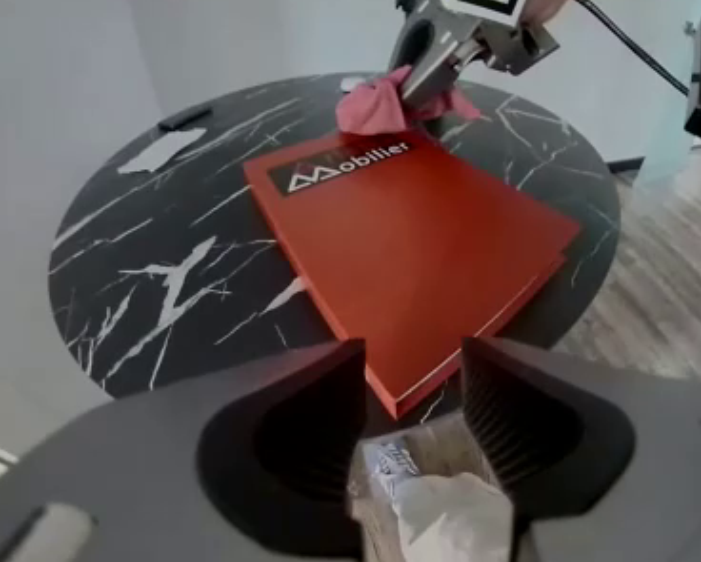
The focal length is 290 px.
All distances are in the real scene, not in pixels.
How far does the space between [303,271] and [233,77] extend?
961mm

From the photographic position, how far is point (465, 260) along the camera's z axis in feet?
0.525

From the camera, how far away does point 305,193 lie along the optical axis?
0.219m

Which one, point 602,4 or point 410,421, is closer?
point 410,421

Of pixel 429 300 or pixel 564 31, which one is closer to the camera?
pixel 429 300

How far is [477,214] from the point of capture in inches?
7.16

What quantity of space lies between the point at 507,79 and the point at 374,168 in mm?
1028

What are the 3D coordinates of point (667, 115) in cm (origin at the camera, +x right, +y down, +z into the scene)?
(176.6, -81.5, 81.3)

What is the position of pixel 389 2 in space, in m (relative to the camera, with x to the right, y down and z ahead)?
(0.080, -0.834, 0.607)

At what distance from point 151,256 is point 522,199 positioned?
0.320 metres

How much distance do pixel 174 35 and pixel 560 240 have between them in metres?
1.129

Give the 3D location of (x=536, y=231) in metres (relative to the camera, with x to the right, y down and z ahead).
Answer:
(0.122, -0.028, 0.164)

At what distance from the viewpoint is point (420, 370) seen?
127 millimetres

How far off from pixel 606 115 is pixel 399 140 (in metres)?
1.468

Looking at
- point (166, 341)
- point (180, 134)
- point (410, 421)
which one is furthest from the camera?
point (180, 134)

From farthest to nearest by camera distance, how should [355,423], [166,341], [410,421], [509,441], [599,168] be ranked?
[599,168] → [166,341] → [410,421] → [355,423] → [509,441]

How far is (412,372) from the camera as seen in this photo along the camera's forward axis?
0.417ft

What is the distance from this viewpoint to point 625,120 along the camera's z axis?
35.21 inches

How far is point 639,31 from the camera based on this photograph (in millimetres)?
541

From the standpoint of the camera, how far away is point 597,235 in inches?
7.26

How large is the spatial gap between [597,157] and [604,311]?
800 millimetres

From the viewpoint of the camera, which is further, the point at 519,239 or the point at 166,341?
the point at 166,341

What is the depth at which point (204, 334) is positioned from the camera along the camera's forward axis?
0.633 ft
